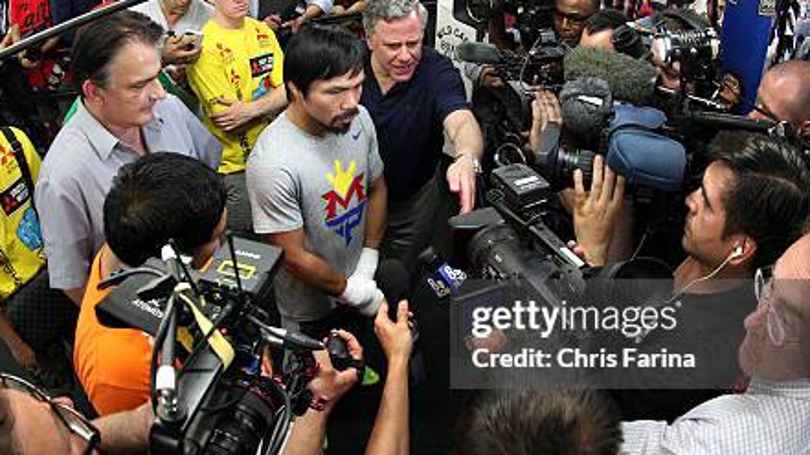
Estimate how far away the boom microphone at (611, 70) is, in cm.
212.5
